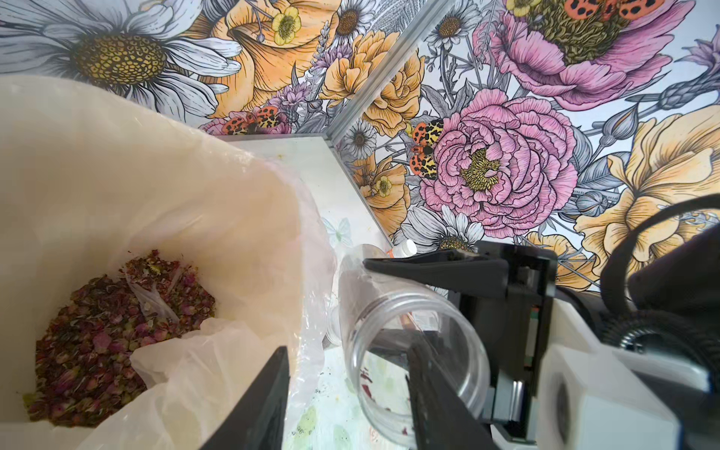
Comparing pixel [646, 173] and the lined bin near [218, 202], the more distant object is pixel [646, 173].
Comparing pixel [95, 228] and pixel [198, 267], the more distant object is pixel [198, 267].
Comparing pixel [156, 400] and pixel [134, 306], the more distant object is pixel [134, 306].
The picture puts pixel [358, 409] at a depth of 46.3 centimetres.
The camera depth at pixel [555, 63] is 52.6 centimetres.
Measured point to point, the lined bin near [218, 202] and pixel [555, 63] are 68.5 centimetres apart.
